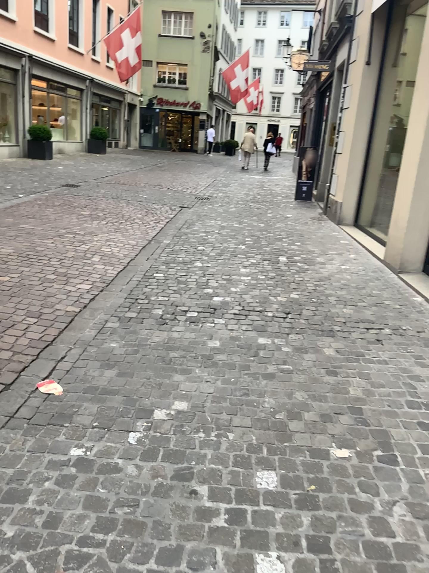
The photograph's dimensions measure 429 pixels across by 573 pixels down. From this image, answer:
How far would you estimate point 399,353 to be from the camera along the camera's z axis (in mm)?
3270

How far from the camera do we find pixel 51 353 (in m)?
3.00

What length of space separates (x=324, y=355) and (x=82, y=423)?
1.63 m

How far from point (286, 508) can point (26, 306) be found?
8.53ft

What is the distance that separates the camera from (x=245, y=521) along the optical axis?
1.75 metres

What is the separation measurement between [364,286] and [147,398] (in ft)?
9.86

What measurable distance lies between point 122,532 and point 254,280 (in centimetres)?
328

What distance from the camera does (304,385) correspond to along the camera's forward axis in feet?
9.10

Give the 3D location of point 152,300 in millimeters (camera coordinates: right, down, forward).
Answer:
(-523, 167, 4035)

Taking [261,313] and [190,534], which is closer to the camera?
[190,534]

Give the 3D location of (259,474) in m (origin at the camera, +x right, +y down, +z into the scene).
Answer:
(0.19, 0.82, 2.01)

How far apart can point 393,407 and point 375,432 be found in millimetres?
292

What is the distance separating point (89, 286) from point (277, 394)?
220 cm

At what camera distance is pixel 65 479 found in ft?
6.30

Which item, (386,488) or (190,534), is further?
(386,488)

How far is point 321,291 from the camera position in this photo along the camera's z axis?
4535mm

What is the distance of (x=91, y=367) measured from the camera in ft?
9.39

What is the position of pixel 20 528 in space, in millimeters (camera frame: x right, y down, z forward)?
(-679, 868, 1669)

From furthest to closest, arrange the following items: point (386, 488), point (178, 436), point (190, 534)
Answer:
1. point (178, 436)
2. point (386, 488)
3. point (190, 534)

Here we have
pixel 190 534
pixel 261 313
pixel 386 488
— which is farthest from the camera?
pixel 261 313

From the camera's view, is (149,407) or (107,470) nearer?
(107,470)

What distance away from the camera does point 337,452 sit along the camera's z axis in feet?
7.15

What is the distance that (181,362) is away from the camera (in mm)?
2992
